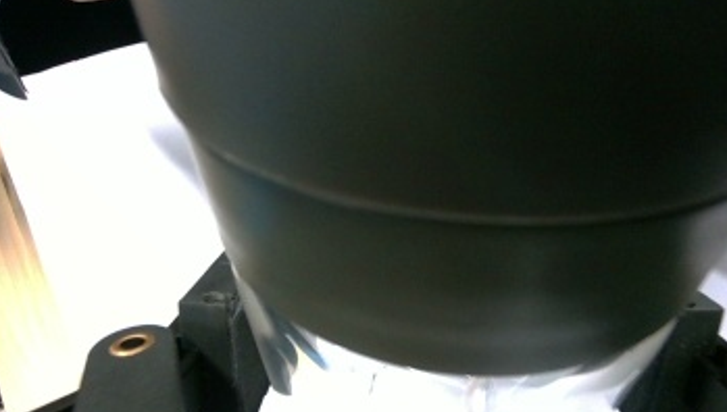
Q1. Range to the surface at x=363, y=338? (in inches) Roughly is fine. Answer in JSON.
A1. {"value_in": 2}

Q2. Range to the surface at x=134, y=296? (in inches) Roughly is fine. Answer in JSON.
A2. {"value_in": 11}

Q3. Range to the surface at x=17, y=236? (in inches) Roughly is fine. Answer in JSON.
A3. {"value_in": 14}

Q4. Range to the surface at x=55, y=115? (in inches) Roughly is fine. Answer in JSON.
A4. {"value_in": 17}

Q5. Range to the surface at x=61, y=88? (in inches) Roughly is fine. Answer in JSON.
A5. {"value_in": 19}

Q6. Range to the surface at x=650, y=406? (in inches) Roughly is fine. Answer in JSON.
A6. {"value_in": 3}

